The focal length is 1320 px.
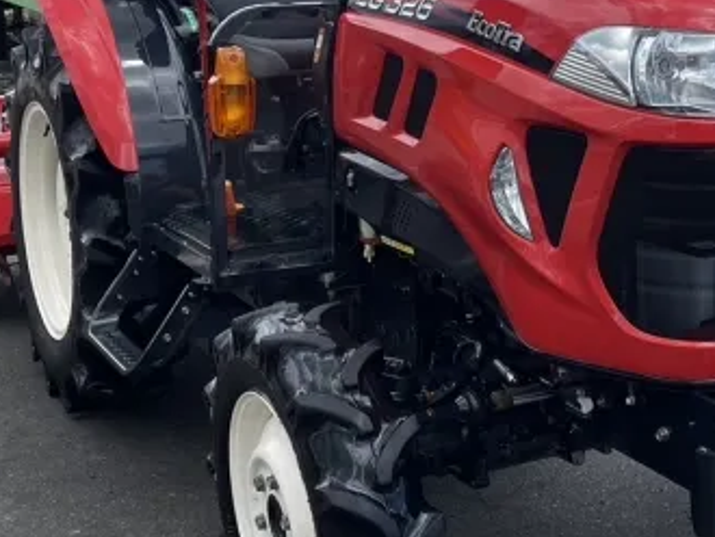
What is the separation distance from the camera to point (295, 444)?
8.40ft

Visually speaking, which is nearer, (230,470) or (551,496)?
(230,470)

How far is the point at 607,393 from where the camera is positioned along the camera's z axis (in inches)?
103

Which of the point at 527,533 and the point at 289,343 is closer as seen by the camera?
the point at 289,343

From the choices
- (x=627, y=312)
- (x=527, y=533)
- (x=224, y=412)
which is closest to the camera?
(x=627, y=312)

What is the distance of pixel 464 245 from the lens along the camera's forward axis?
2513mm

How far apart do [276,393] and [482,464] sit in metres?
0.46

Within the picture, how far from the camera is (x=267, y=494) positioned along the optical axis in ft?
9.39

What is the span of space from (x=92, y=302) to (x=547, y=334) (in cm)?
202

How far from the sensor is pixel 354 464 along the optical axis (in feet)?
8.08

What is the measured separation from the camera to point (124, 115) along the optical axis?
374 centimetres

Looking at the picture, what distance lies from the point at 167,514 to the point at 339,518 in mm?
1336

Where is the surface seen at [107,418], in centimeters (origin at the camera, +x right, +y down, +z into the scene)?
(-79, 47, 436)

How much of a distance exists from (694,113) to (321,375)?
2.86ft

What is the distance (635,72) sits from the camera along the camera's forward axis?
2.22 m

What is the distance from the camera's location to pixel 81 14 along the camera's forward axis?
406cm

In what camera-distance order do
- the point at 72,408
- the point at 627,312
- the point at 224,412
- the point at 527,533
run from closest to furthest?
the point at 627,312, the point at 224,412, the point at 527,533, the point at 72,408

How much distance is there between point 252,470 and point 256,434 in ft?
0.31

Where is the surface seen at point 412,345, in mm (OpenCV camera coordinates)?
(127, 173, 3011)

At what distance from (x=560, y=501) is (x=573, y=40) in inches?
66.4

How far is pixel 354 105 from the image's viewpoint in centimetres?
292

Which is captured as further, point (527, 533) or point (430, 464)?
point (527, 533)

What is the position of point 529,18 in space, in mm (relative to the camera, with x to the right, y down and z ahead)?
(313, -456, 2363)
